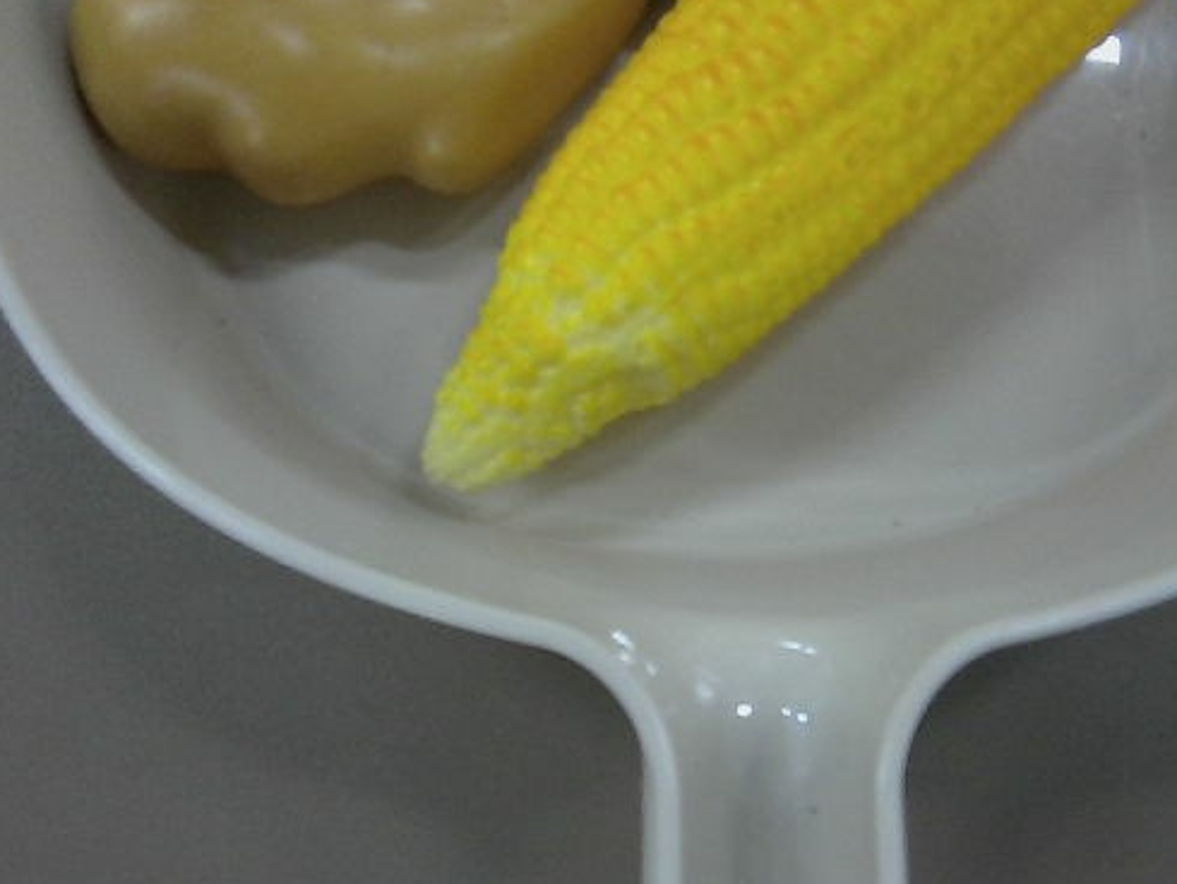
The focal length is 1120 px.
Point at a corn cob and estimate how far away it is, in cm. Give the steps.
Pixel: (796, 106)
Edge pixels: (643, 46), (837, 272)
Size in pixels = √((837 - 643)² + (272 - 46)²) = 298 px
Actual size ≈ 4.5 cm
Depth = focal length × actual size / size in pixels = 1120 × 4.5 / 298 = 16.9 cm
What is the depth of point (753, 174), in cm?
16.5
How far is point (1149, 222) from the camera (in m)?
0.197
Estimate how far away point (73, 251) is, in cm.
15.6
